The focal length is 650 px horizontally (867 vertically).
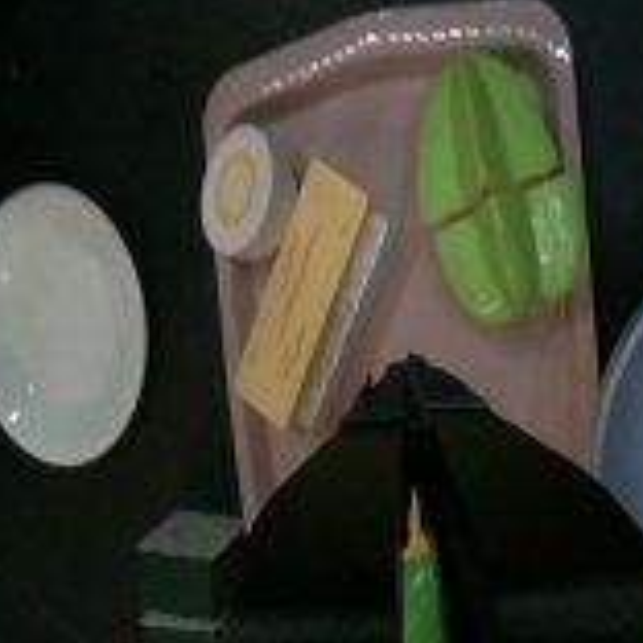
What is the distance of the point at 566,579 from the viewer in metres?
0.071

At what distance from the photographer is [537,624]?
0.228ft

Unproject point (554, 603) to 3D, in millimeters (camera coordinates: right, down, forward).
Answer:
(26, 24, 70)

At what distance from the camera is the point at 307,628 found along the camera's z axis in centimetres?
7.2

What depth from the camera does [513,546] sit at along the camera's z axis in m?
0.077

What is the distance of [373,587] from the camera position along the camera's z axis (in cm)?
7.4

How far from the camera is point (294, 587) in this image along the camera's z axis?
0.075 metres

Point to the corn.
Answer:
(414, 566)

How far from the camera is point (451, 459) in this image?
3.86 inches

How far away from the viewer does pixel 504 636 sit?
0.070m

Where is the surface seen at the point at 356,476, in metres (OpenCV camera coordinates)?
(0.005, 0.017, 0.095)
